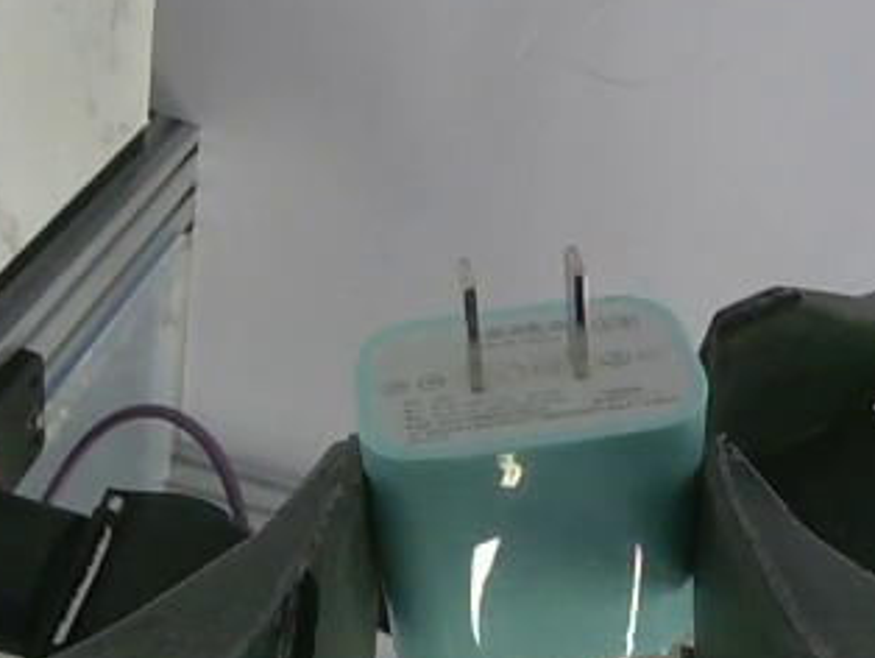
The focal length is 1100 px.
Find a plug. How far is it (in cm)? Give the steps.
Pixel: (528, 433)
Opposite edges: (369, 487), (703, 444)
Size in pixels = sqrt((703 - 369)**2 + (487 - 444)**2) = 337 px
True size ~ 3.9 cm
Depth = focal length * true size / size in pixels = 1100 * 3.9 / 337 = 12.7 cm
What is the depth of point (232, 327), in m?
0.770
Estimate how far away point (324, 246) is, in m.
0.719
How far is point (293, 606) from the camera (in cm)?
8.9
